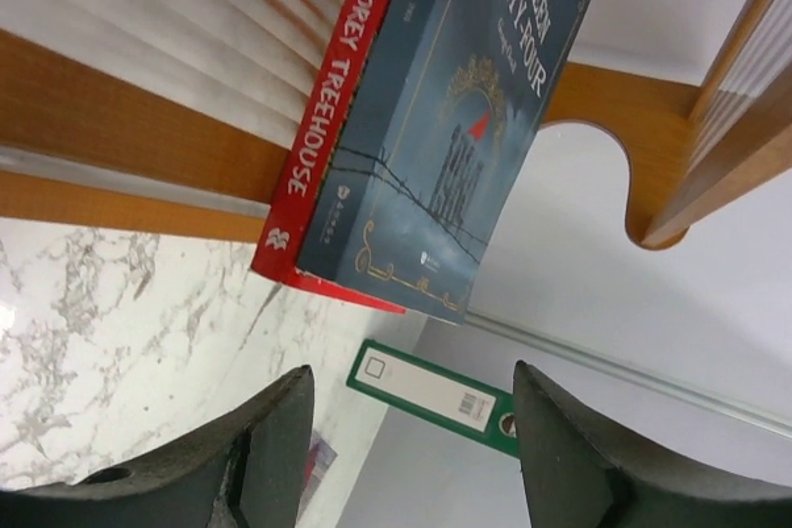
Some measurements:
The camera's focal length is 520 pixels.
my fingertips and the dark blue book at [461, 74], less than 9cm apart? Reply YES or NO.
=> NO.
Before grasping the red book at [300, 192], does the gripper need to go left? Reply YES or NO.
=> YES.
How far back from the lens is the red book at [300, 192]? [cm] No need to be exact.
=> 17
